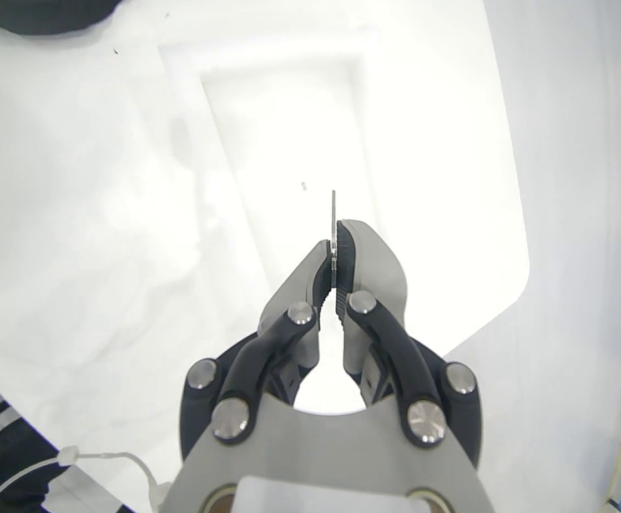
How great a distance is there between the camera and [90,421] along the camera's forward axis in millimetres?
235

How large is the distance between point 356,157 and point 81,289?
0.855ft

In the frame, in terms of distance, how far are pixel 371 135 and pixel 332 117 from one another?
1.68 inches

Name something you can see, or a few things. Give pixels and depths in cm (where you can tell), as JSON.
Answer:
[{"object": "thin metal key", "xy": [333, 214]}, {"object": "shallow white tray", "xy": [289, 101], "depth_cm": 22.1}]

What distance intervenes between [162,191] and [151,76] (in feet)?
0.28

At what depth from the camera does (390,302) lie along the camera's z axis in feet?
0.31

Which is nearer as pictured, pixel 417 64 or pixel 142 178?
pixel 142 178

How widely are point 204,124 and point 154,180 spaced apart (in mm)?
60

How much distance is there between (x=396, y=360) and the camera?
69 mm

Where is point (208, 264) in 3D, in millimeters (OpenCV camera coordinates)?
(-88, 7, 237)

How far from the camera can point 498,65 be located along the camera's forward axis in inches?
10.63

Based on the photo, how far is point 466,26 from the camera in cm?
24.8

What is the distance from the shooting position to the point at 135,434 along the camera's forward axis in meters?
0.25

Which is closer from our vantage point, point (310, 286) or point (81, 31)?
point (310, 286)

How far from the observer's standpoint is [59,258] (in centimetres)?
19.7

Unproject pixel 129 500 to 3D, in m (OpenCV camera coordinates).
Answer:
(-0.187, 0.253, 0.269)

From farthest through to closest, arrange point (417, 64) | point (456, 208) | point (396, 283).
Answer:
point (456, 208) > point (417, 64) > point (396, 283)

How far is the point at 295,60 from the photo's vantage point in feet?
0.70
